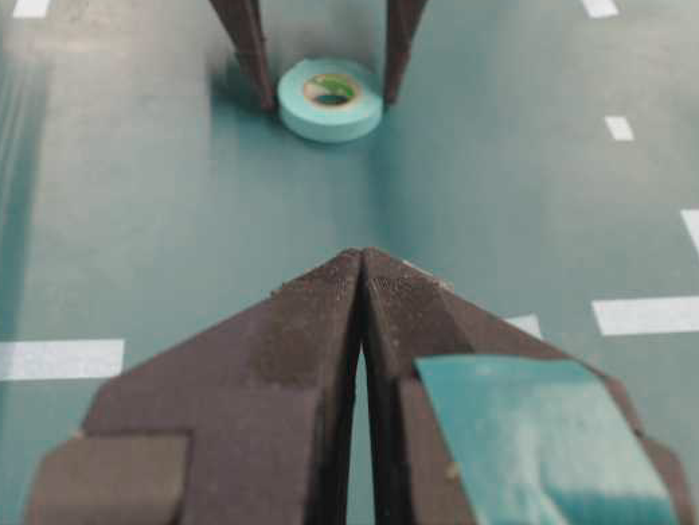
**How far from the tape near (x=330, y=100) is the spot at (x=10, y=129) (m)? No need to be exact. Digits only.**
0.16

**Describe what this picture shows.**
A gripper's dark jaws, one with a teal patch on it, are in the foreground, while two dark fingers sit on either side of a light teal roll of tape farther back.

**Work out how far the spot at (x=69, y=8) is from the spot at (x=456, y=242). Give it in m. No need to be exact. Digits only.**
0.26

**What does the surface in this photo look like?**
It is a smooth, dark green-blue surface with white strips marked on it.

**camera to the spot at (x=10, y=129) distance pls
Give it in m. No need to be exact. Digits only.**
0.40

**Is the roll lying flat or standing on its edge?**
The roll is lying flat.

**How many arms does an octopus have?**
An octopus has eight arms.

